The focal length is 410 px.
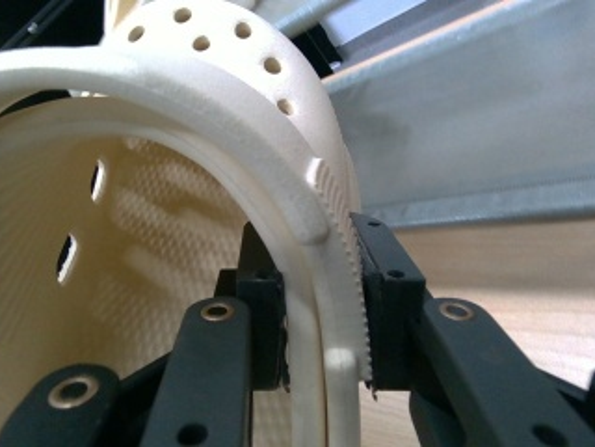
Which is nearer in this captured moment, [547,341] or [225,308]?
[225,308]

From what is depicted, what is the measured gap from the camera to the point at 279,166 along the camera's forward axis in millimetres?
69

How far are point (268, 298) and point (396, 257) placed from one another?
2.8cm

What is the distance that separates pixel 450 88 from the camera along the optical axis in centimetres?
42.3

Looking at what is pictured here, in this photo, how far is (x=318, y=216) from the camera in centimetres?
7.1

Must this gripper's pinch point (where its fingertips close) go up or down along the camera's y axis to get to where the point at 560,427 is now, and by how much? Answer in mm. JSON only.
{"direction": "down", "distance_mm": 18}

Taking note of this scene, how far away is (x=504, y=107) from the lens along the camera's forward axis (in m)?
0.362

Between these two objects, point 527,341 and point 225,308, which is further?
point 527,341

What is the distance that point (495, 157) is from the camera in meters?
0.337

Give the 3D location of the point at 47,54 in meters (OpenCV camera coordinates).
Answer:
(-0.041, -0.028, 0.064)

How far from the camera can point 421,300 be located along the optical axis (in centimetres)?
7.7

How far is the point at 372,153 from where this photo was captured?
1.447 feet

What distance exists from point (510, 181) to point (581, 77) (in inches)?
4.16

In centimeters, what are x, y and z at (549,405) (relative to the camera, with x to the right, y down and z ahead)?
(3.2, 2.3, 5.3)

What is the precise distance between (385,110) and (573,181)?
9.10 inches

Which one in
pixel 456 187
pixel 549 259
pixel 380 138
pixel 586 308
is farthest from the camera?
pixel 380 138

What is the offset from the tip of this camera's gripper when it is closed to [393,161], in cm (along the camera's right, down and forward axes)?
(9.3, -6.9, 30.2)

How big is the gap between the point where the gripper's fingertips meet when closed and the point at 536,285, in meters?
0.211

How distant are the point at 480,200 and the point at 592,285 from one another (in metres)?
0.102

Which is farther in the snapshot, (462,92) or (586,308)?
(462,92)

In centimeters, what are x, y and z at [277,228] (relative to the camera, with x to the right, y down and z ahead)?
(-0.4, 0.1, 7.5)

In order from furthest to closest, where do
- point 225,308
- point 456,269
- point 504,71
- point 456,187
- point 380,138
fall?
1. point 380,138
2. point 504,71
3. point 456,187
4. point 456,269
5. point 225,308

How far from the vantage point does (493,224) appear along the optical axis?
0.303 metres

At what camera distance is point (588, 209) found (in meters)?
0.267

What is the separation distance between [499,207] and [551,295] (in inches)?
3.10

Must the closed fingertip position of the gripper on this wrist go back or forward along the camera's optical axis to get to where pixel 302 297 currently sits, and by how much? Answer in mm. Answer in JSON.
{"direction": "back", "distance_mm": 36}

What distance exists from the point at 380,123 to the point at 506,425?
0.444 m
